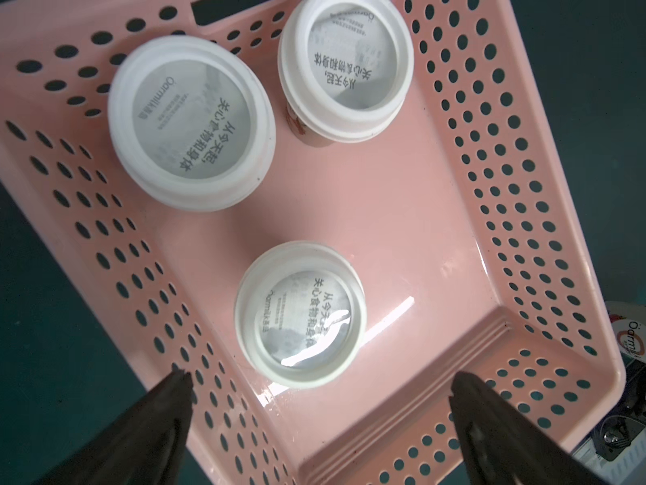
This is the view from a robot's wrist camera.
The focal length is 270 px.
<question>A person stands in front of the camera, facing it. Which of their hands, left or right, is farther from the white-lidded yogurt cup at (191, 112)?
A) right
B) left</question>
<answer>B</answer>
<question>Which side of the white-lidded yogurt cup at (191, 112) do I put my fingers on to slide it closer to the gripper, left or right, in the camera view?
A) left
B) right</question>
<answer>A</answer>
